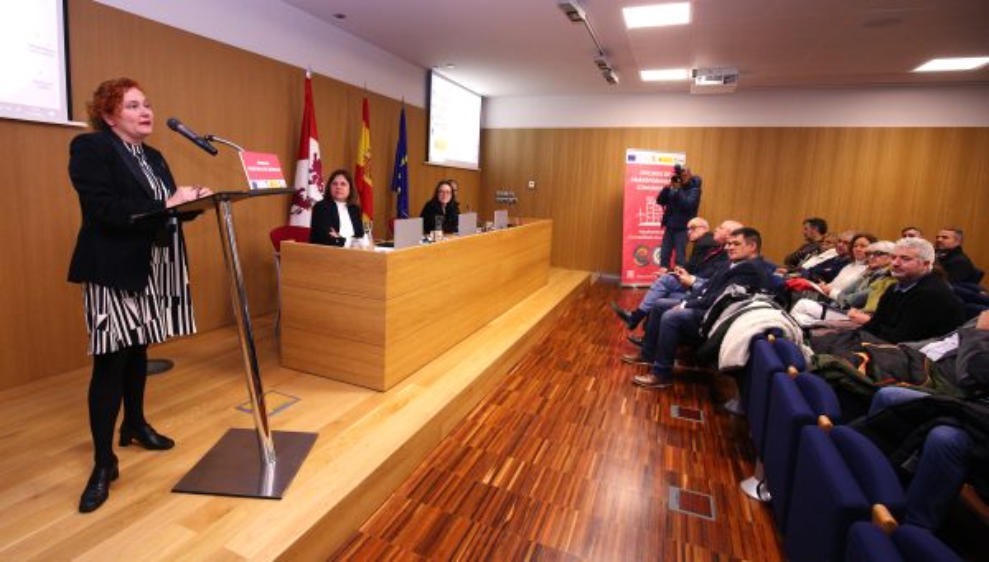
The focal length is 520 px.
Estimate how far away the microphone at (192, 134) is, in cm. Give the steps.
Opposite edges: (167, 119), (218, 152)
True size across the line of sight ≈ 22.1 cm
Size in pixels = √((218 - 167)² + (152 - 119)²) = 61 px
Depth = focal length × true size / size in pixels = 520 × 22.1 / 61 = 188.4 cm
